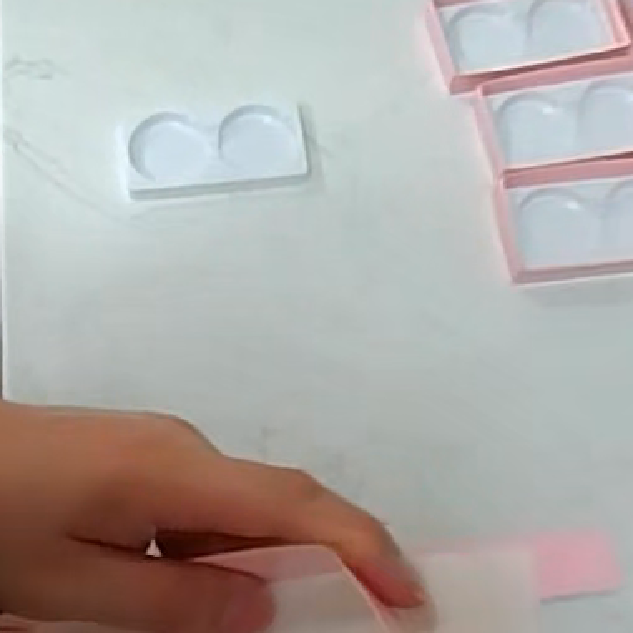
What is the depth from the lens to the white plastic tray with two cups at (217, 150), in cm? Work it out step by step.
Edges: (125, 158), (306, 139)
Real size parallel to the image plane ≈ 13.8 cm
Size in pixels = √((306 − 125)² + (158 − 139)²) = 182 px
Focal length ≈ 1030 px
Distance = focal length × real size ÷ size in pixels = 1030 × 13.8 ÷ 182 = 78.1 cm
